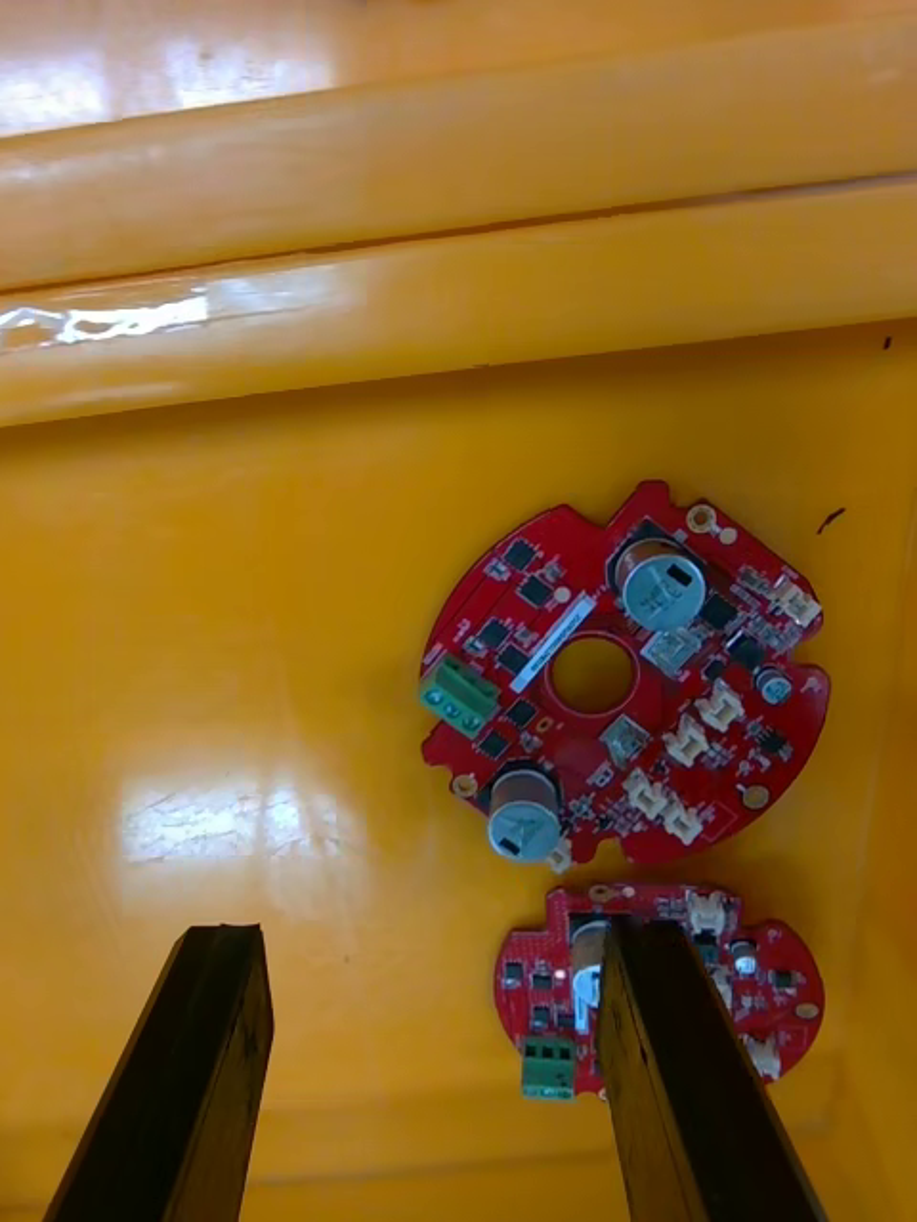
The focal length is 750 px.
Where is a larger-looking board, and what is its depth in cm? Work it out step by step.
Location: (621, 678)
Edge pixels: (467, 801), (782, 562)
Apparent span = √((782 - 467)² + (801 - 562)²) = 395 px
Real span ≈ 9.2 cm
Distance from the camera = focal length · real span / apparent span = 750 · 9.2 / 395 = 17.5 cm
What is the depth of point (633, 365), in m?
0.153
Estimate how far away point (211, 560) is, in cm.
16.9
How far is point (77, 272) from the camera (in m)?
0.087
